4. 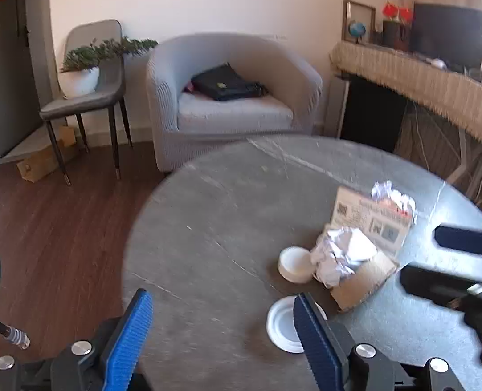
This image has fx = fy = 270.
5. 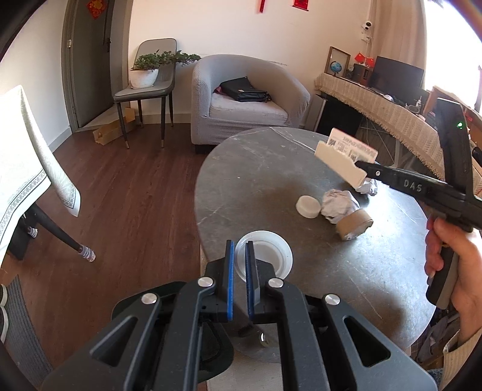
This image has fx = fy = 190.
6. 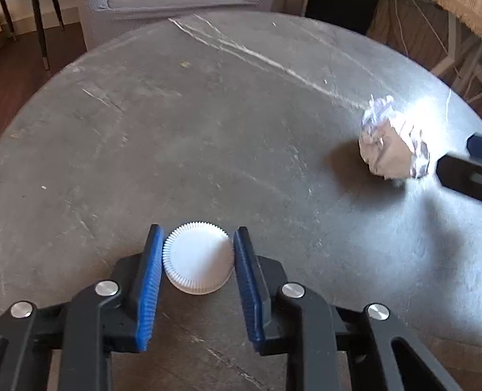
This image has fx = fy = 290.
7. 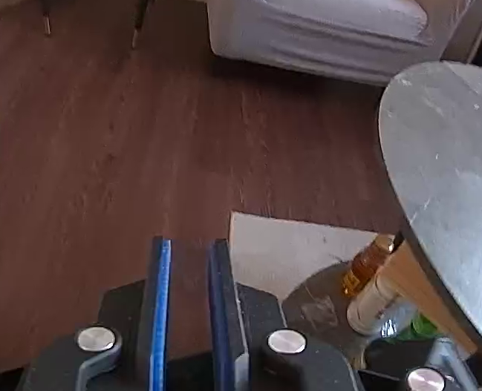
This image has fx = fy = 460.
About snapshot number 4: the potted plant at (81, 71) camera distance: 1044 mm
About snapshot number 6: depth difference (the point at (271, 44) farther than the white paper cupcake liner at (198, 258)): 128 mm
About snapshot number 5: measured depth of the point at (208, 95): 880 mm
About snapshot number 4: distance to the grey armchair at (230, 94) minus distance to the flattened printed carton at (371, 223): 941 mm
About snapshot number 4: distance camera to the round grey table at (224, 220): 261 mm
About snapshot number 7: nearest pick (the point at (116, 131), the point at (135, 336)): The point at (135, 336)
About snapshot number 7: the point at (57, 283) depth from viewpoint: 755 mm
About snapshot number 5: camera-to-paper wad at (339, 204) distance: 189 mm
